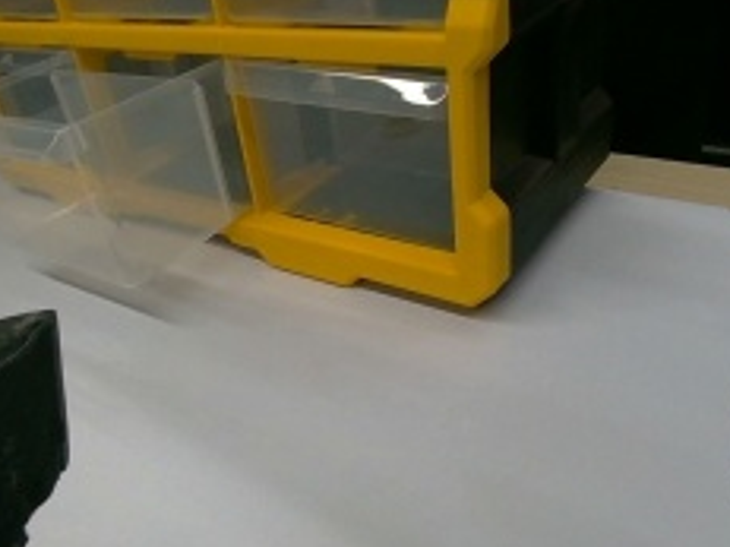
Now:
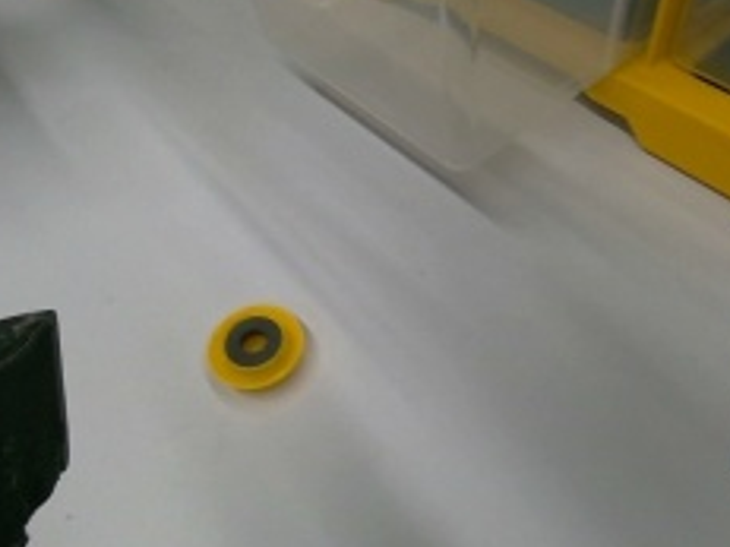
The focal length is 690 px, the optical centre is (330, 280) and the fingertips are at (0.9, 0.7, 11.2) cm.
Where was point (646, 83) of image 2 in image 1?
[259, 224]
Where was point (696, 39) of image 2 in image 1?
[285, 196]
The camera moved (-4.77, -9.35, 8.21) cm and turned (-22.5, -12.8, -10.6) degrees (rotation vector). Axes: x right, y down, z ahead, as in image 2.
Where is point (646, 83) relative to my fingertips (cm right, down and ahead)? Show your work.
In image 1: (259, 224)
Lens distortion: small
With the camera's turn undone = (259, 224) rotated by (22.5, 12.8, 10.6) degrees = (457, -73)
Disparity in x = 457 - 646 = -189 px
Pixels from centre = 457 - 330 = 127 px
Depth = (focal length * move right - pixels from centre * move ahead) / disparity = (690 * (-4.77) - 127 * 8.21) / (-189) = (-3291.3 - 1042.67) / (-189) = -4333.97 / (-189) = 22.9 cm
Right of the camera = (x - centre x) * depth / focal length = (646 - 330) * 22.9 / 690 = 10.5 cm
Down from the camera = (y - centre y) * depth / focal length = (83 - 280) * 22.9 / 690 = -6.5 cm
From the fingertips = (right, down, depth) - fingertips = (10.5, -6.5, 22.9) - (0.9, 0.7, 11.2) = (9.6, -7.2, 11.7) cm
If I closed now, would that point be between the fingertips? no
